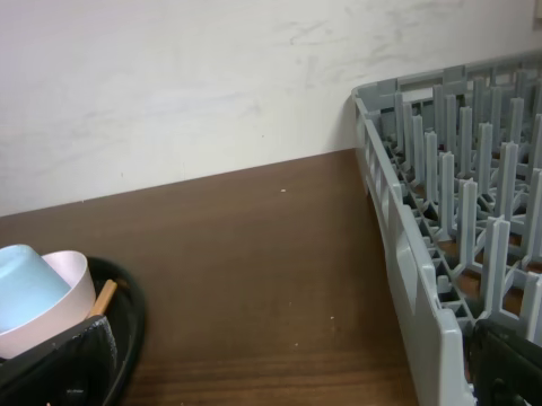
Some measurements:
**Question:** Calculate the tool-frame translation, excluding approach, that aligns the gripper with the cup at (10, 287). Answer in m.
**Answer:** 0.246 m left, then 0.132 m down

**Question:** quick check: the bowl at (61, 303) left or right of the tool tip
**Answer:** left

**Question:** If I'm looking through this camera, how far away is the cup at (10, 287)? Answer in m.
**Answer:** approximately 0.323 m

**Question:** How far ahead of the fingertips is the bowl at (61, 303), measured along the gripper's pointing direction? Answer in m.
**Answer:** approximately 0.192 m

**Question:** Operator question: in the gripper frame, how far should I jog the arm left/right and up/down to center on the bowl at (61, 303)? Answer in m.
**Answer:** 0.208 m left, then 0.154 m down

